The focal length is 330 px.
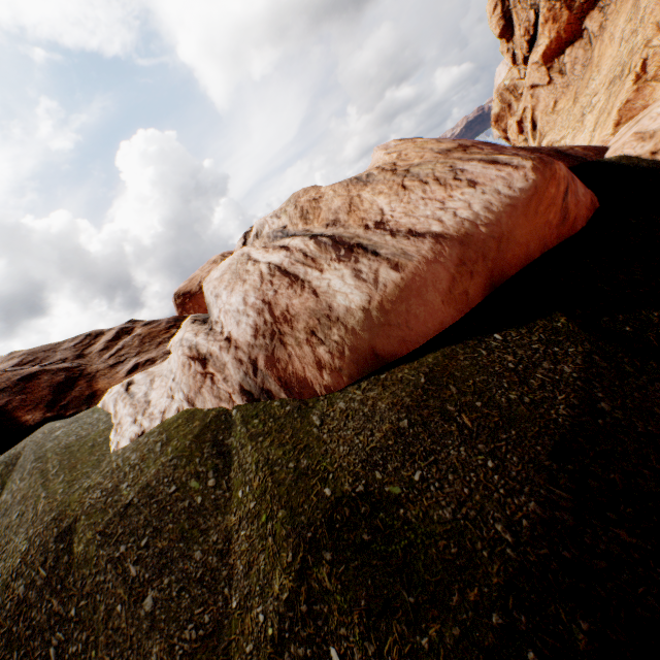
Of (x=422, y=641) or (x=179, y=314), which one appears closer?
(x=422, y=641)

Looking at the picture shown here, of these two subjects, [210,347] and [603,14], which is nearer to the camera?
[210,347]

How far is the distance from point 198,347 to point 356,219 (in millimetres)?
2993

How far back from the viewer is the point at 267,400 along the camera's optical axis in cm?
373

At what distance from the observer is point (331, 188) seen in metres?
6.48

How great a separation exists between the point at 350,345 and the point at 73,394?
564 centimetres

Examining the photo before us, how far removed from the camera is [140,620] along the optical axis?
8.52ft

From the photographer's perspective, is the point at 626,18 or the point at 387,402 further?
the point at 626,18

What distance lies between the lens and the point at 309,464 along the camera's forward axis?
297 centimetres

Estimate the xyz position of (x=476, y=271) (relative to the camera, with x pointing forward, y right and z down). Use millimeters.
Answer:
(3887, 1731, -686)

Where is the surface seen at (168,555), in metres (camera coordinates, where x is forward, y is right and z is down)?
(2.88, -1.41, 1.96)

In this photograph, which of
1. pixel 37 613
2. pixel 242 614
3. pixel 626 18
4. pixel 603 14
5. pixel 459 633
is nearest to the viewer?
pixel 459 633

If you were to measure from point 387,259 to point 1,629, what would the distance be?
17.2 feet

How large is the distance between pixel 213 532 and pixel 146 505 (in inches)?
32.1

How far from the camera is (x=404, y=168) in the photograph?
18.3ft

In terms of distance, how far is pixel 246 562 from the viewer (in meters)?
2.66

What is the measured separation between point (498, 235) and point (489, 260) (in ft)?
1.14

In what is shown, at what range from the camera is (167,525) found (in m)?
3.05

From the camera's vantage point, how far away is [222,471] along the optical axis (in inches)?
131

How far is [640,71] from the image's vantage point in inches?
904

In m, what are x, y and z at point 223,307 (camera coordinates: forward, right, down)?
(4.63, -1.50, -0.31)

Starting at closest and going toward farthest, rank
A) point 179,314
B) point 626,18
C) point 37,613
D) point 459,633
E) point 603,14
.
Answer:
point 459,633 < point 37,613 < point 626,18 < point 603,14 < point 179,314

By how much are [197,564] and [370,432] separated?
1.83 m
